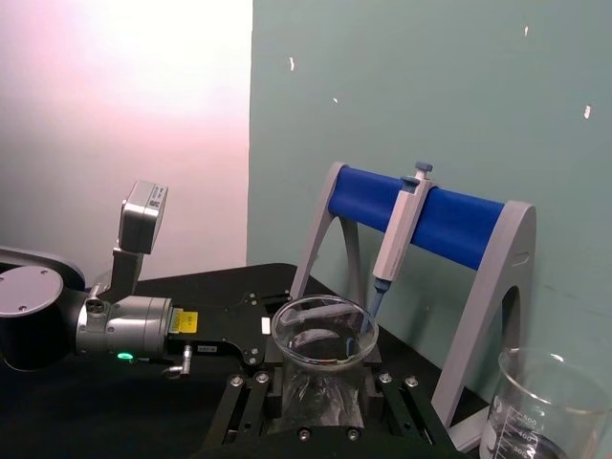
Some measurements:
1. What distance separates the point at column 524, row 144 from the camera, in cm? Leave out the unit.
41.4
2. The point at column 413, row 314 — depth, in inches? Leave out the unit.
22.9
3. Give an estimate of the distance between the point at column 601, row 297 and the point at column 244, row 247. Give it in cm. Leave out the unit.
89.9
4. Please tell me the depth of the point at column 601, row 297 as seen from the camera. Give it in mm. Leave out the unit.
364
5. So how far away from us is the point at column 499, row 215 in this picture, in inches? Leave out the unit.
13.8
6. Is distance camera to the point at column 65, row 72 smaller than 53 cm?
No.
